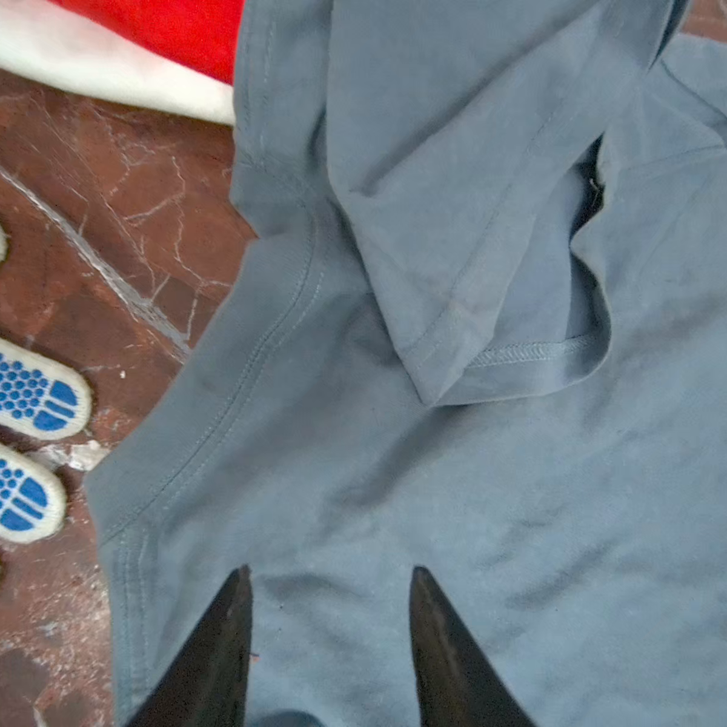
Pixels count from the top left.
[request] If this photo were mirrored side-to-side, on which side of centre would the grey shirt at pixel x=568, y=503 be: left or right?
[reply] left
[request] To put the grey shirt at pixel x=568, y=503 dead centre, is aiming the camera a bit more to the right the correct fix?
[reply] yes
